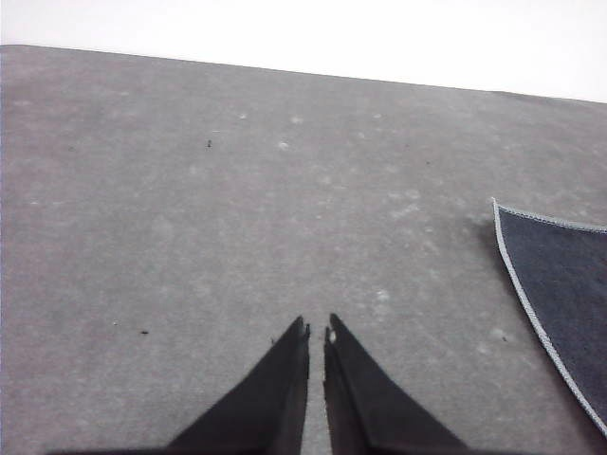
distance from point x=188, y=20 to the cloth @ x=564, y=285	60 cm
point x=188, y=20 distance to camera	64 cm
farther target (the cloth @ x=564, y=285, point x=256, y=321)	the cloth @ x=564, y=285
distance from camera to point x=555, y=44	70 cm
distant one of point x=257, y=263, point x=319, y=430	point x=257, y=263
point x=333, y=78 distance from lens	71 cm
point x=478, y=191 depth value	44 cm
d(point x=257, y=263, point x=319, y=430)	13 cm
